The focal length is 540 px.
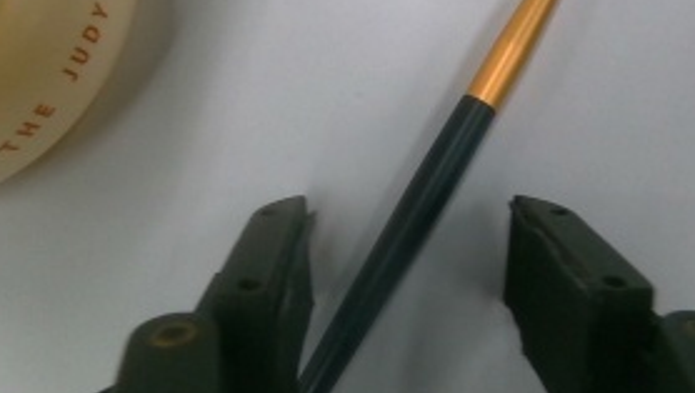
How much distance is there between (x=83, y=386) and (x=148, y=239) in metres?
0.035

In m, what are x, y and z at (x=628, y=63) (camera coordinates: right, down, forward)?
(0.058, -0.027, 0.111)

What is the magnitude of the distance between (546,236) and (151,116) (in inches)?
3.28

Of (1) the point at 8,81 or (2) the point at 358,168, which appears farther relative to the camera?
(2) the point at 358,168

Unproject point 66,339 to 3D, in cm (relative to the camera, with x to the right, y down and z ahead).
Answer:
(-6.0, 3.1, 11.7)

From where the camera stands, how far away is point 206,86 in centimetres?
11.6

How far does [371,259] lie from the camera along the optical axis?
0.110 meters

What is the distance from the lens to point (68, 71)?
0.098 meters

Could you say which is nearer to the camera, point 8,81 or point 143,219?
point 8,81

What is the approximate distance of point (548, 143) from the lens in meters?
0.112

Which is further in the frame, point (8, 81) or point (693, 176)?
point (693, 176)

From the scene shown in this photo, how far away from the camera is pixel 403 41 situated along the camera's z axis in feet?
0.373

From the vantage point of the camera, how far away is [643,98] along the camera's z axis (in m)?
0.111

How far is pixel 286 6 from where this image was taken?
115mm

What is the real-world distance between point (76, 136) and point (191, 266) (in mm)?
37

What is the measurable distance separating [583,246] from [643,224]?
44mm

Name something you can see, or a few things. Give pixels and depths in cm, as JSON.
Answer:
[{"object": "thin gold-tipped brush", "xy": [428, 186], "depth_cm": 10.9}]

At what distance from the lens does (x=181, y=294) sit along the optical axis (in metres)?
0.115
